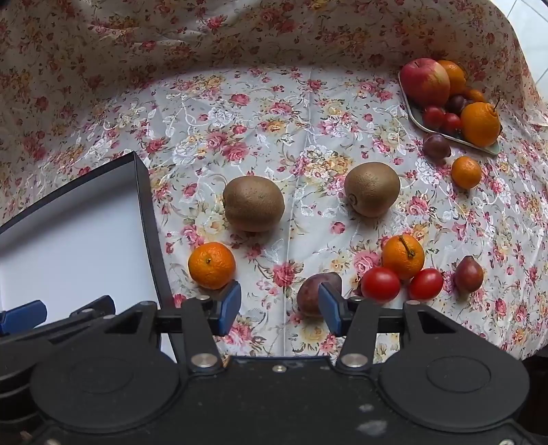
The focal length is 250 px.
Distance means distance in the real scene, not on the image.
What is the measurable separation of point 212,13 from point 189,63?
9.5cm

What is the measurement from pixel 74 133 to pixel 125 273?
278mm

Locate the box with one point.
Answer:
(146, 205)

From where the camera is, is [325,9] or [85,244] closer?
[85,244]

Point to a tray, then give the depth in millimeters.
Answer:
[416,115], 306 millimeters

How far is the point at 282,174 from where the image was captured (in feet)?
0.874

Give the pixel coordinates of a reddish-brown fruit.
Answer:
[468, 273]

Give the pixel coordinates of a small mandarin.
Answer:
(466,172)

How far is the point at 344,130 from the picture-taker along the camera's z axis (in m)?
0.292

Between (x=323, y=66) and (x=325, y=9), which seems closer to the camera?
(x=325, y=9)

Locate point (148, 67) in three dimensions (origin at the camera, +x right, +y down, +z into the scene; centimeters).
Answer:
(-21.8, -25.6, 31.8)

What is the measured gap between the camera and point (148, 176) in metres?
0.254

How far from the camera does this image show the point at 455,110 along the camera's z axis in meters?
0.306

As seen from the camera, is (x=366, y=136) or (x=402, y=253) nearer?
(x=402, y=253)

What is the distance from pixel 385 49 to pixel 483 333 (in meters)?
0.428

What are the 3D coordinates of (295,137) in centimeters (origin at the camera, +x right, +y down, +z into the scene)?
(1.6, -10.2, 28.4)

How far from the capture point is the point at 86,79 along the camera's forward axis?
28.1 centimetres

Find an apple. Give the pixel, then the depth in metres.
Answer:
[425,81], 0.264 metres

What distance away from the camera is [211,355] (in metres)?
0.059

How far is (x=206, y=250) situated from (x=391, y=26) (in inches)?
15.71

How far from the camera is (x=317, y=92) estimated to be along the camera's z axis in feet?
1.034

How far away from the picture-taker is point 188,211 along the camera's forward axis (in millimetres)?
249

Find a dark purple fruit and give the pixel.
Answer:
[313,291]
